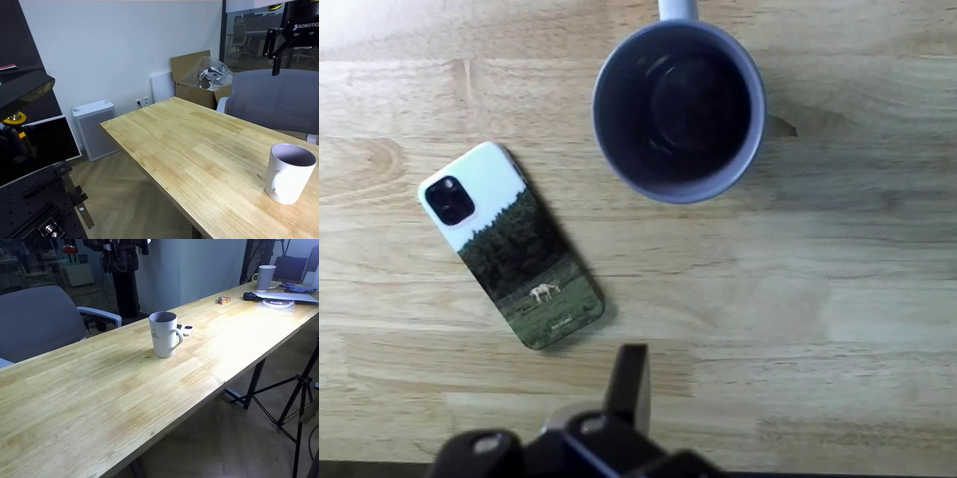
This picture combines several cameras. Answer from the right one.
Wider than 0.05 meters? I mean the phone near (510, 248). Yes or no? Yes.
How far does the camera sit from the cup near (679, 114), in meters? Roughly 0.399 meters.
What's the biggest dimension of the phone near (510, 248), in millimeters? Roughly 150 millimeters.
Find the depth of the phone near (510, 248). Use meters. Roughly 0.439 meters.
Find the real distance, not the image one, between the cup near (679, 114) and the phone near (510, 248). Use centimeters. Roughly 15.7 centimeters.
